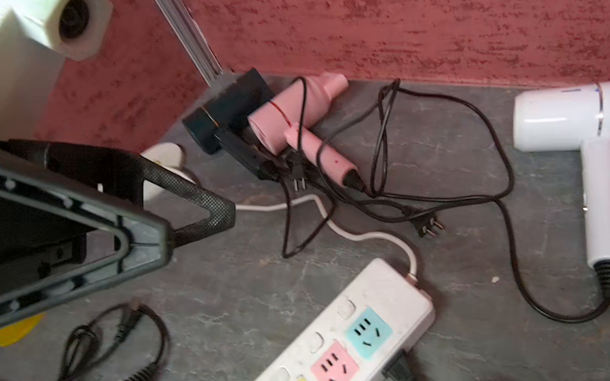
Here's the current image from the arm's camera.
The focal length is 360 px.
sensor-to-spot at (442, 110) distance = 507 mm
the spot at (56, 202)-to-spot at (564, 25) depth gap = 288 mm
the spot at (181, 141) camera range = 716 mm
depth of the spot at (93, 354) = 468 mm
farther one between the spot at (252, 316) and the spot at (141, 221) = the spot at (252, 316)
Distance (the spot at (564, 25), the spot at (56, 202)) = 530 mm
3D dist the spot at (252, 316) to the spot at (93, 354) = 217 mm
